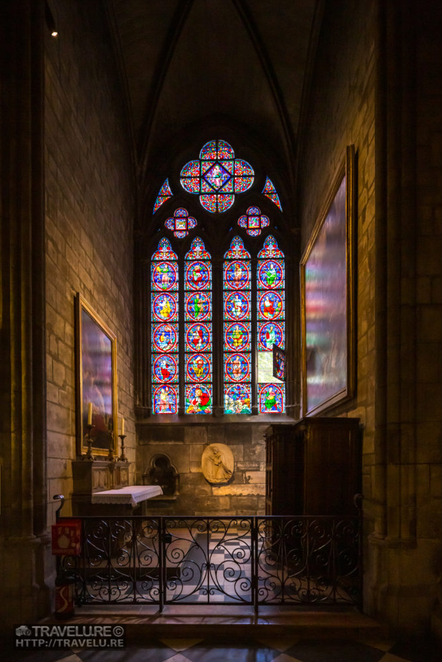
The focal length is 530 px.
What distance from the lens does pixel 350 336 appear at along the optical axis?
5753 millimetres

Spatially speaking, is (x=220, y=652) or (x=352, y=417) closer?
(x=220, y=652)

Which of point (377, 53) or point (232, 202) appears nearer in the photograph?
point (377, 53)

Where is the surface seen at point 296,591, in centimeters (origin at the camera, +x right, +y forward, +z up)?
(71, 495, -243)

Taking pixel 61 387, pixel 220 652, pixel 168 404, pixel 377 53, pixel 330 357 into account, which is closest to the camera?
pixel 220 652

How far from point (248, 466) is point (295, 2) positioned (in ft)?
28.8

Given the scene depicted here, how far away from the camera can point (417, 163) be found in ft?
15.8

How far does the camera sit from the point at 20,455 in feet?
15.8

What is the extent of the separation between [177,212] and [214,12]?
13.7 feet

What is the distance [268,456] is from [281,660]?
4218mm

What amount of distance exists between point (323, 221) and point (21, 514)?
5.58m

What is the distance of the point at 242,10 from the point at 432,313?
25.7 ft

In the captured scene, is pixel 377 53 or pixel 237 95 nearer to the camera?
pixel 377 53

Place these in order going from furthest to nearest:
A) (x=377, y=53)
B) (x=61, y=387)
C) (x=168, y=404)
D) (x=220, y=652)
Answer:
1. (x=168, y=404)
2. (x=61, y=387)
3. (x=377, y=53)
4. (x=220, y=652)

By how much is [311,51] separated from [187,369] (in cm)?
675

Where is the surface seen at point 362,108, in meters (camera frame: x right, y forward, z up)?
(1.56, 5.86, 2.45)

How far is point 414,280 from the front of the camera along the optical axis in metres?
4.73

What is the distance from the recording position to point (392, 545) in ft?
14.7

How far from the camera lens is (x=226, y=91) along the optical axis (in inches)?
467

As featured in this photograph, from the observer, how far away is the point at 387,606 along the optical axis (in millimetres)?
4411

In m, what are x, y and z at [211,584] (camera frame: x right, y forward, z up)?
(-0.10, 5.70, -2.72)

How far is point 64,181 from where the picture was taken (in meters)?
6.37

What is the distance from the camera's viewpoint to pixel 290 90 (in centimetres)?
1088
